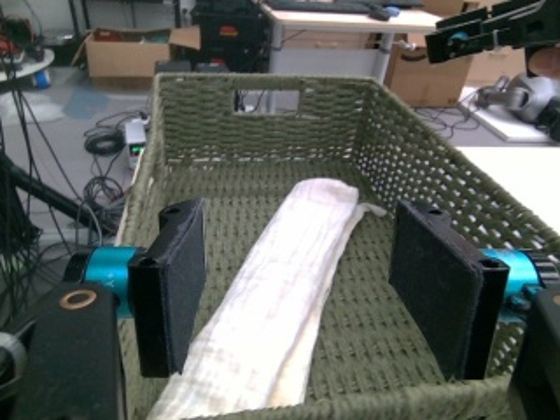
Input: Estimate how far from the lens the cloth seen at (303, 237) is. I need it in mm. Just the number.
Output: 363
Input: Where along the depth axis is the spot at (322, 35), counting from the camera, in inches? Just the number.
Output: 75.1
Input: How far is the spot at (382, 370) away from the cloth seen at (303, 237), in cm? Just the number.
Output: 13.4
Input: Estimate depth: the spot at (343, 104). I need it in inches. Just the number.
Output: 18.7
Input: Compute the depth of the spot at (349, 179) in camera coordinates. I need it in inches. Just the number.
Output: 19.1
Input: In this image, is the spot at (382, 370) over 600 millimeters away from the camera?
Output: No
